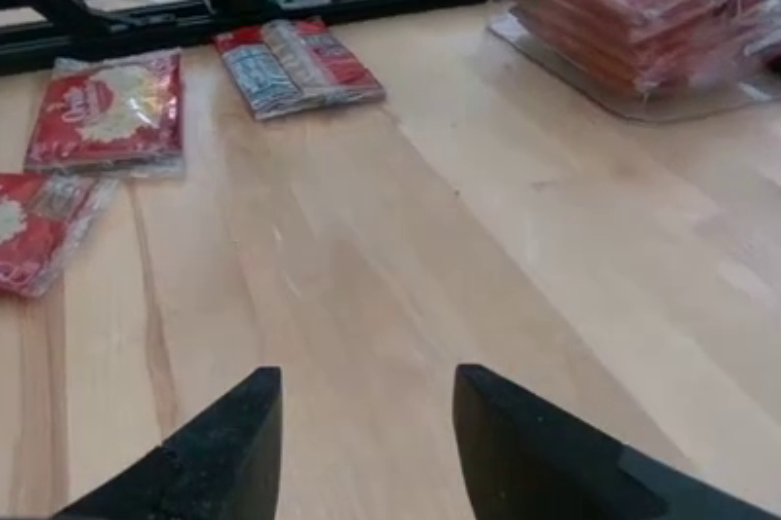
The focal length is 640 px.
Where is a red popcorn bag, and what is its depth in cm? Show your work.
Position in the image: (110, 111)
Opposite edges: (37, 113), (182, 113)
Span in the image = 182 - 37 = 145 px
Physical span ~ 10.7 cm
Depth = focal length * physical span / span in the image = 640 * 10.7 / 145 = 47.2 cm
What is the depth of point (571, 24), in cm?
46.0
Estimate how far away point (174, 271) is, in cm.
34.1
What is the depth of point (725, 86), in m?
0.45
